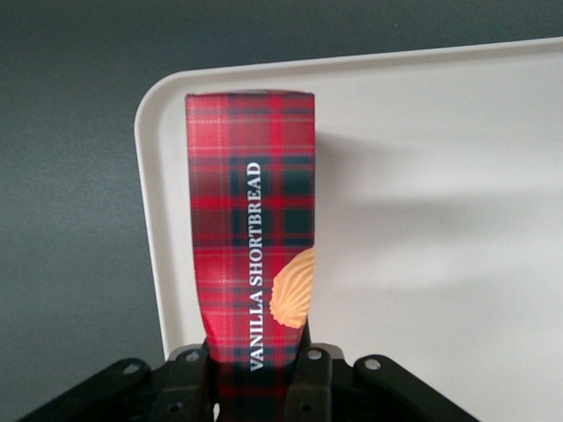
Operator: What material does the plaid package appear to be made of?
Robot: Thin cardboard
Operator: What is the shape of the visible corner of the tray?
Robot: Rounded
Operator: Figure out whether the red cookie box at column 253, row 237 or the spot at column 179, row 85 is nearer the camera.
Robot: The red cookie box at column 253, row 237.
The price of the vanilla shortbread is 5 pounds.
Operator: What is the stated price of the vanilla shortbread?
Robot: The stated price of the vanilla shortbread is 5 pounds.
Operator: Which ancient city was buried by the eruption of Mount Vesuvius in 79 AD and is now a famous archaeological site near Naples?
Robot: Pompeii
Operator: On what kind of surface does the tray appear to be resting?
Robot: A plain dark grey surface
